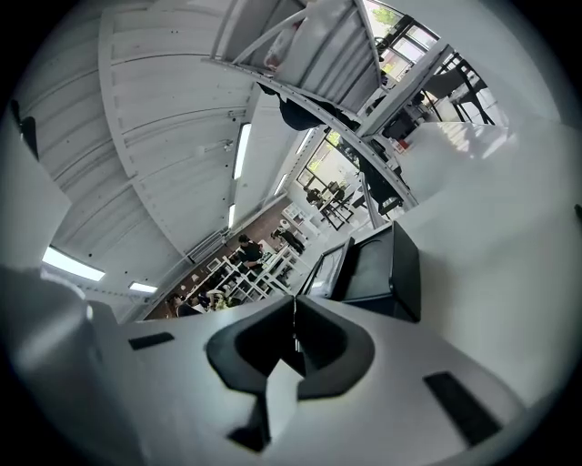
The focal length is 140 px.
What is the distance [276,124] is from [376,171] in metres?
3.335

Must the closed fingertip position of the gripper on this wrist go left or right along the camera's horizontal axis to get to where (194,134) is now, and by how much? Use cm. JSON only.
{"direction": "left", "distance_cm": 144.6}

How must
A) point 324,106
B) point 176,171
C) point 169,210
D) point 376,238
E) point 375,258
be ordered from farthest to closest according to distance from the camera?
1. point 169,210
2. point 176,171
3. point 324,106
4. point 376,238
5. point 375,258

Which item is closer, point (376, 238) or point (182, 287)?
point (376, 238)

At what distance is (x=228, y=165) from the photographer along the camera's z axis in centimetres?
264.1

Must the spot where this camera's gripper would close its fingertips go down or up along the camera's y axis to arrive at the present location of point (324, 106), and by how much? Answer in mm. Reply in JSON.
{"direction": "up", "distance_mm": 525}

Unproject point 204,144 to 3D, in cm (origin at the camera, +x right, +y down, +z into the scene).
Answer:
(-146.1, -137.6, 173.8)

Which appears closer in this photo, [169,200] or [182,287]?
[169,200]

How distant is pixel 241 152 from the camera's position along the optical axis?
2123 mm

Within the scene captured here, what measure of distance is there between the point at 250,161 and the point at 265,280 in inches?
113.27

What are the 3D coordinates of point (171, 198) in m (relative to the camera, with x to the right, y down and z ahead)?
(-2.228, -0.569, 1.933)

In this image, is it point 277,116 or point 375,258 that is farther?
point 277,116

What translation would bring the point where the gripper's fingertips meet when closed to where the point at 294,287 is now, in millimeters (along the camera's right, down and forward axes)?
(-34, 1257, 2946)

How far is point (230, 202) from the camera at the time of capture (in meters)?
3.759

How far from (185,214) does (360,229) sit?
3669 millimetres

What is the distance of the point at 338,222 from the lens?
381.2 cm

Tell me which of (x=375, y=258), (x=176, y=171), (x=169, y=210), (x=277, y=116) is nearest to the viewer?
(x=375, y=258)

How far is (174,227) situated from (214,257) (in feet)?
6.538

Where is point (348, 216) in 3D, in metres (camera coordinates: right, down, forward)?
(1.467, -0.403, 3.672)

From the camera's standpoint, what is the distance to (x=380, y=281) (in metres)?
0.156

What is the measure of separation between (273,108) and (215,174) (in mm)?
1806

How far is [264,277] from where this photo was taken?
2828mm

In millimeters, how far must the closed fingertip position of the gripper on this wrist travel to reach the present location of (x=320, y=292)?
154

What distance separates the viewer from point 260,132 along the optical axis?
2.573 metres

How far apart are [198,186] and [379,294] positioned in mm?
3159

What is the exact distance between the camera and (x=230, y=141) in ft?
5.894

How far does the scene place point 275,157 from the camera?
3966 mm
